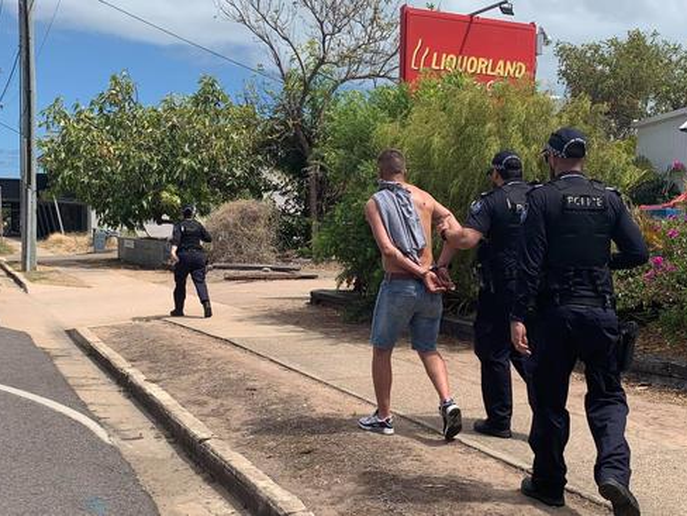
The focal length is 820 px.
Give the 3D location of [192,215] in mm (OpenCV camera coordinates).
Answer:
(-2253, -640, 12279)

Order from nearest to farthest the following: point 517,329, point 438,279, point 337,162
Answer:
point 517,329 → point 438,279 → point 337,162

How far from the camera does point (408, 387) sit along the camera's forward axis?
7.17m

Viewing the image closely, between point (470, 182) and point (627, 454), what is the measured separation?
609 centimetres

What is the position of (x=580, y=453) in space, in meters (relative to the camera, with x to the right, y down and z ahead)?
(1.50, 1.23, 5.12)

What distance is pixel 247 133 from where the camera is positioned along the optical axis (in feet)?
89.4

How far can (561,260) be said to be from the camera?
3972mm

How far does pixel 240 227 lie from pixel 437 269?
17.7 metres

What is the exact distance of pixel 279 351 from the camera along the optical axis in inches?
362

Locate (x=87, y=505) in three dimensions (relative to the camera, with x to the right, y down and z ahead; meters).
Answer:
(-1.46, 1.41, 4.73)

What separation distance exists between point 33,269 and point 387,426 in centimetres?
2018

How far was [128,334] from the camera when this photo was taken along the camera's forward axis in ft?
36.2

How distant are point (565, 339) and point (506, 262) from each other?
5.18 ft

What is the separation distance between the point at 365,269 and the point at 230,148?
16.2 meters

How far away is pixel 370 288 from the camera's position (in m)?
11.0

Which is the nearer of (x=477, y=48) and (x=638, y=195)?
(x=477, y=48)

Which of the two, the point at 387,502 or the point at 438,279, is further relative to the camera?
the point at 438,279

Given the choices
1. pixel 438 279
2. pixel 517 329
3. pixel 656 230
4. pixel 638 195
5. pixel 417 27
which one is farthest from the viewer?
pixel 638 195

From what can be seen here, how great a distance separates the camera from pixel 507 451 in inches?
203

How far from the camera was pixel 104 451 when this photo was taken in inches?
229

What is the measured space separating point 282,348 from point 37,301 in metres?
8.84

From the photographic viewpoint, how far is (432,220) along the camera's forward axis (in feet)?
18.6

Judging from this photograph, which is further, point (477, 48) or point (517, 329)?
point (477, 48)
